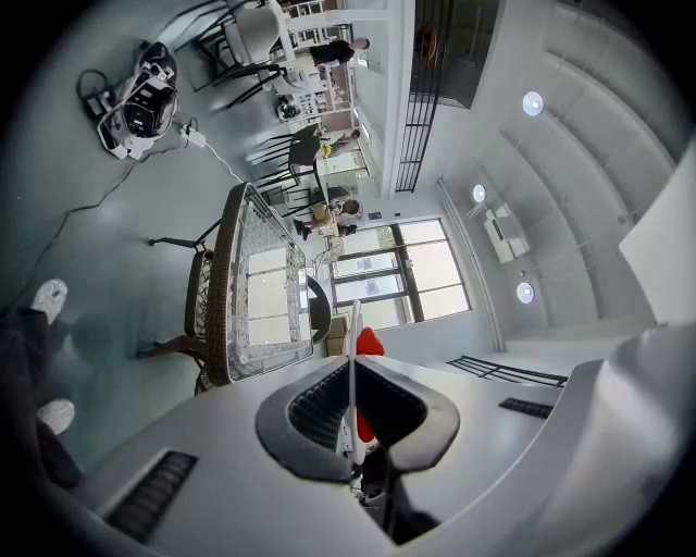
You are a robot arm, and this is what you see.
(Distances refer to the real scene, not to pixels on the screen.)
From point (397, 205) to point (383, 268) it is 2.28 m.
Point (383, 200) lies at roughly 5.27 m from the camera.
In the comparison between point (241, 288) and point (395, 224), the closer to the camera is point (241, 288).
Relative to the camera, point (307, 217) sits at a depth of 2.88 m.
